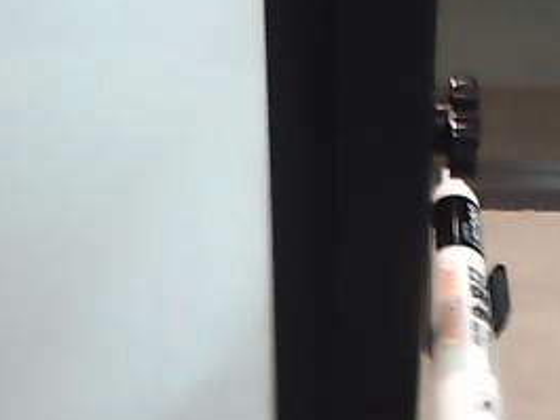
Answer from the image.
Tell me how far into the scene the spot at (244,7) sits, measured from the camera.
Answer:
around 20.1 centimeters
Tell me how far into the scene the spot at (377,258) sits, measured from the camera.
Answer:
around 20.9 centimeters
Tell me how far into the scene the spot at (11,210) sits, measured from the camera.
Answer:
around 23.1 centimeters
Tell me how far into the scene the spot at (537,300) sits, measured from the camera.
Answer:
around 177.2 centimeters
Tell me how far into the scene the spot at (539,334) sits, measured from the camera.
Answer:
around 168.1 centimeters
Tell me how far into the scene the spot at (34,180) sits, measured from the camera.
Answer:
around 22.6 centimeters
